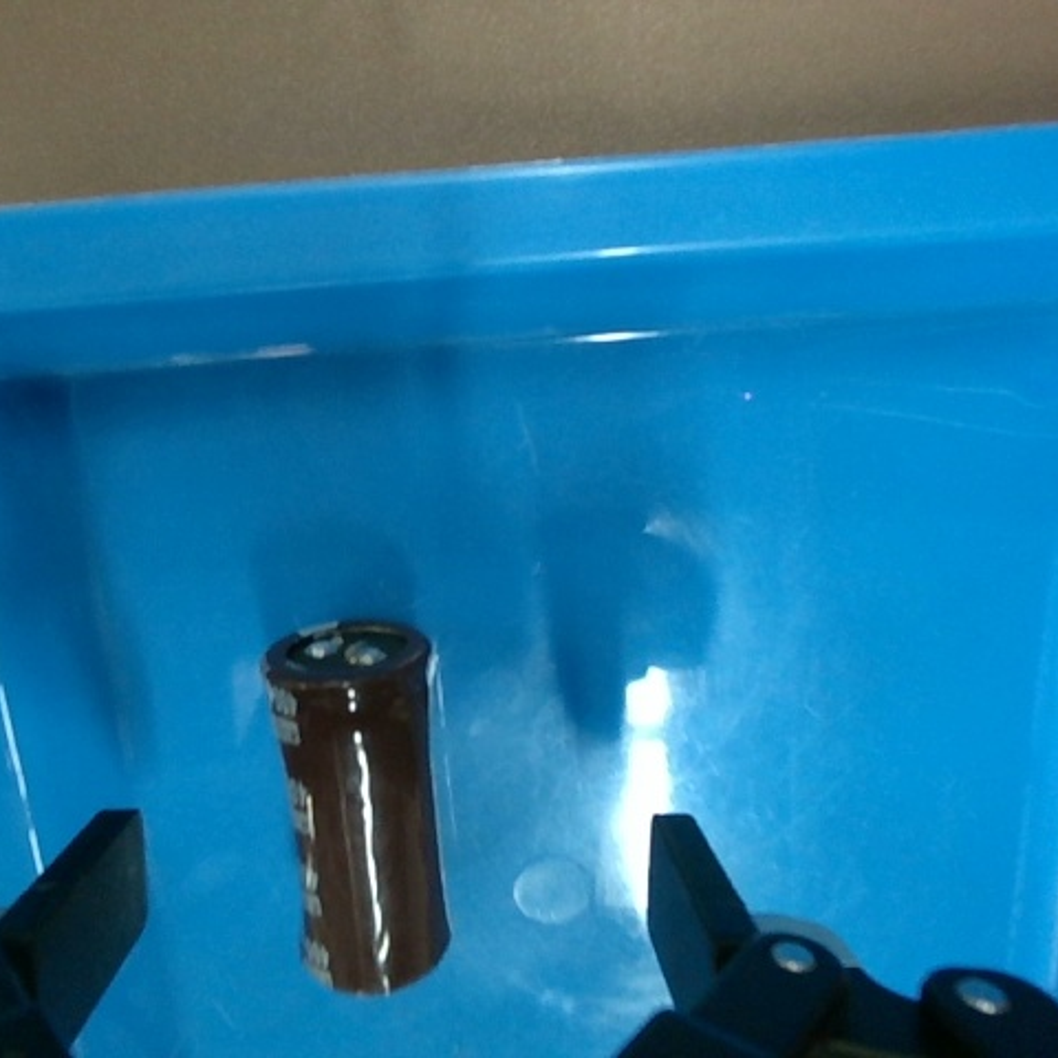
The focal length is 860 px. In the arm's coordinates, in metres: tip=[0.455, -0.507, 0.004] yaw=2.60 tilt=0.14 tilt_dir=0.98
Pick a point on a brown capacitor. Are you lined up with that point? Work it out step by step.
Brown capacitor: at (360, 805)
Where the gripper would land: (396, 861)
Offset right in the image ≈ -0.004 m
Offset up in the image ≈ 0.022 m
Image right, in the arm's axes = (cos(yaw), sin(yaw)) = (cos(2.60), sin(2.60)) = (-0.857, 0.516)
Image up, in the arm's axes = (-sin(yaw), cos(yaw)) = (-0.516, -0.857)
Move = offset right × image right + offset up × image up = -0.004 × (-0.857, 0.516) + 0.022 × (-0.516, -0.857) = (-0.008, -0.021) m
Target = tip + move = (0.455, -0.507) + (-0.008, -0.021) = (0.447, -0.528) m
Length of the move = √((-0.008)² + (-0.021)²) = 0.022 m
Lined up (within 0.02 m)? 0.022 ≥ 0.02, so no
